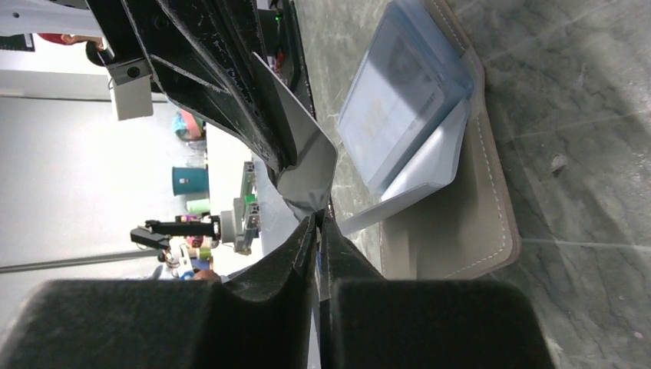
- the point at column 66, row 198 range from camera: 2.5 metres
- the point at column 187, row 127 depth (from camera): 2.9 metres
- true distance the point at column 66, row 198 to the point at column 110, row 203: 0.3 metres
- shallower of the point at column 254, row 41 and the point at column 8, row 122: The point at column 254, row 41
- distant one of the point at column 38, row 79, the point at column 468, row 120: The point at column 38, row 79
